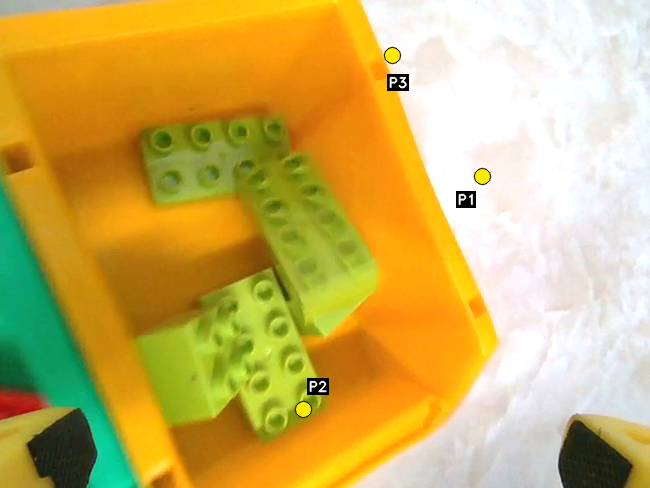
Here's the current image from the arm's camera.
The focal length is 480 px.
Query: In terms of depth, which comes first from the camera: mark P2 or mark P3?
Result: Mark P2
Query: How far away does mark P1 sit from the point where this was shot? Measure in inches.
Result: 11 inches
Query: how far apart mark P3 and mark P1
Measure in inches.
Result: 3 inches
